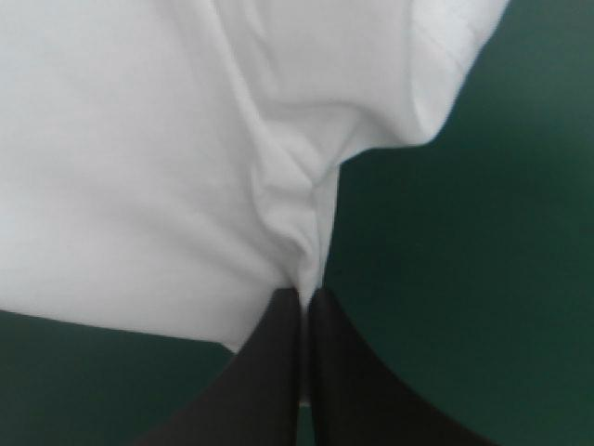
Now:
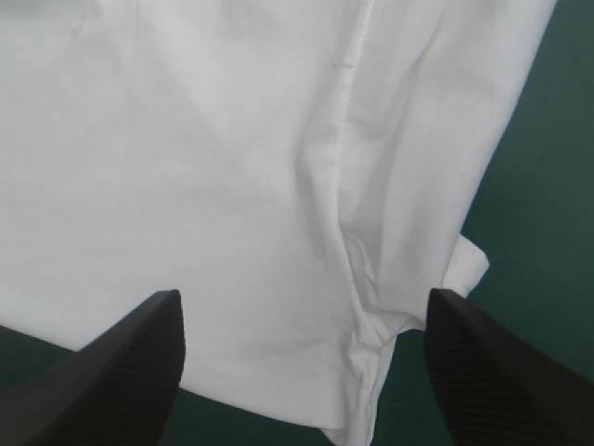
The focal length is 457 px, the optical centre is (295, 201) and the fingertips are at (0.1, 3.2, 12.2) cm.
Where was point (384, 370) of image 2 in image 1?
[326, 230]
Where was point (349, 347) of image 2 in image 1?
[257, 202]
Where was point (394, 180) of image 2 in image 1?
out of view
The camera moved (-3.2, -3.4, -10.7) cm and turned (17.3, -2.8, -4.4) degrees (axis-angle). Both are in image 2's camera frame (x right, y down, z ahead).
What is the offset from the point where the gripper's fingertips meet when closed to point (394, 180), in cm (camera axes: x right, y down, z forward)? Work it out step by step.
In image 1: out of view, so can't triangulate
Depth by eye ~ 18.2 cm
Right of the camera = (x - centre x) * depth / focal length = (394 - 295) * 18.2 / 457 = 3.9 cm
Down from the camera = (y - centre y) * depth / focal length = (180 - 201) * 18.2 / 457 = -0.8 cm
Offset = (right, down, depth) - fingertips = (3.9, -0.8, 18.2) - (0.1, 3.2, 12.2) = (3.8, -4.0, 6.0) cm
Between the fingers? no
